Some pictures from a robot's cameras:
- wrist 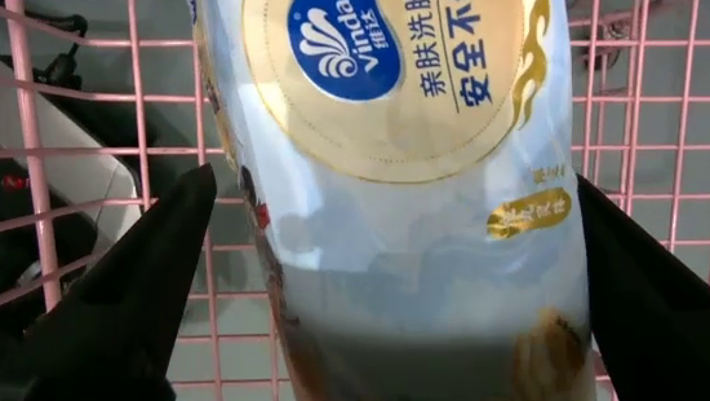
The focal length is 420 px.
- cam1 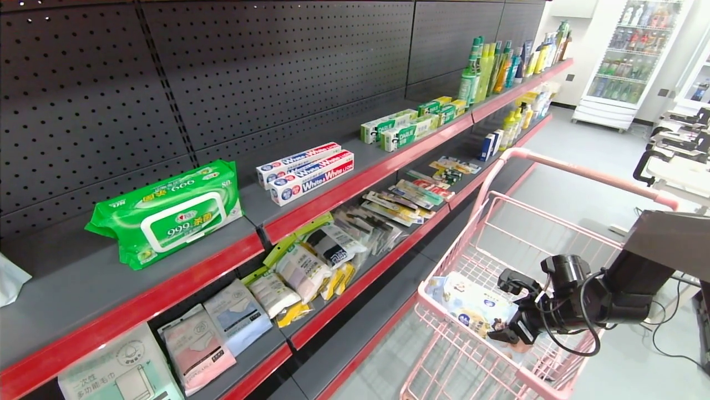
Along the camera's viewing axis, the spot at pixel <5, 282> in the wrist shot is 62.3 cm out.
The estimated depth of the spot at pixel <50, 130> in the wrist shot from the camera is 57.1 cm.
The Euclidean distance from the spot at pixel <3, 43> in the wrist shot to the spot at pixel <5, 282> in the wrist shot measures 44.4 cm.
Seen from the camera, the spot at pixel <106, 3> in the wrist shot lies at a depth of 76.4 cm.
